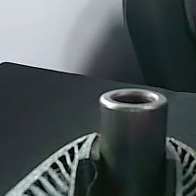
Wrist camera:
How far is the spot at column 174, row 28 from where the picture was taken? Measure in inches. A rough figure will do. 35 inches
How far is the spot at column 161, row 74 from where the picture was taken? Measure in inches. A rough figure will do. 36 inches
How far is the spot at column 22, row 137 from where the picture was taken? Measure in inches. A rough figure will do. 21 inches
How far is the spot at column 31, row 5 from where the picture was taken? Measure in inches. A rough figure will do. 33 inches
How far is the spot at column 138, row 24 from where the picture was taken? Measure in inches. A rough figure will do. 34 inches
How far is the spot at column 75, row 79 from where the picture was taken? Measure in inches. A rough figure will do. 27 inches
